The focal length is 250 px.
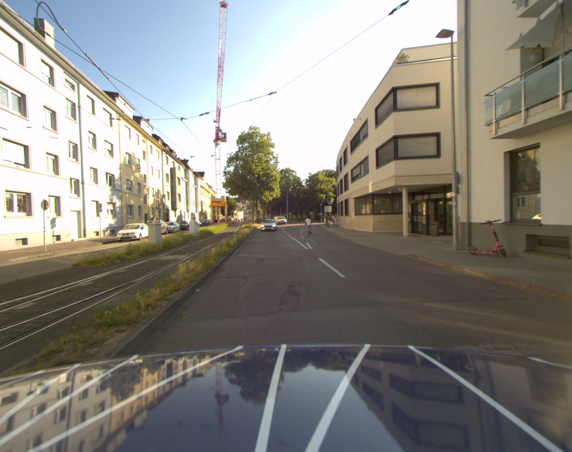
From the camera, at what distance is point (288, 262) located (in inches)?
361

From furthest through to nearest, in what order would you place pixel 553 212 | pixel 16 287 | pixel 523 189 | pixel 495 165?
1. pixel 495 165
2. pixel 523 189
3. pixel 553 212
4. pixel 16 287

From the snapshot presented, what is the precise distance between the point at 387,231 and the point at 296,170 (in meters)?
58.9

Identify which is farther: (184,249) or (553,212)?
(184,249)

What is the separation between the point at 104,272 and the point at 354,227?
2233 cm

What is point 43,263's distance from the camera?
36.1 ft

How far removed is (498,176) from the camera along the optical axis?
838cm

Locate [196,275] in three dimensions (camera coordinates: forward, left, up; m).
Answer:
(6.84, 2.49, -1.37)

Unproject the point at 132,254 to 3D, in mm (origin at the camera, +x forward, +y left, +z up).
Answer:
(10868, 6772, -1248)

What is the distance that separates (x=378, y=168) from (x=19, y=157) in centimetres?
2297

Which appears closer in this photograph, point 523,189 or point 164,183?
point 523,189

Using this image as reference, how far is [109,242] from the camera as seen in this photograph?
19.4 m

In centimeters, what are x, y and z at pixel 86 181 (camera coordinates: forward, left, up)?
(2069, 1687, 376)

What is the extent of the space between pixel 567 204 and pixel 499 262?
212cm

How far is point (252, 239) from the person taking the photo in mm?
19630

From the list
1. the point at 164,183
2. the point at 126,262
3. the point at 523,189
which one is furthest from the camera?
the point at 164,183

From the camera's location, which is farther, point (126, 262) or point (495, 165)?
point (126, 262)

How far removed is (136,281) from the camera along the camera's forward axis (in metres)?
6.89

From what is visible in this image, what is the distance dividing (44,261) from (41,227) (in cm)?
674

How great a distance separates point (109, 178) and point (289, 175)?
5262 centimetres

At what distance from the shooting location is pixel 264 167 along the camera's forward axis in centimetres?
4089

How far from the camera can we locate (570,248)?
653 centimetres

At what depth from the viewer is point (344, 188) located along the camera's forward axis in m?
31.4
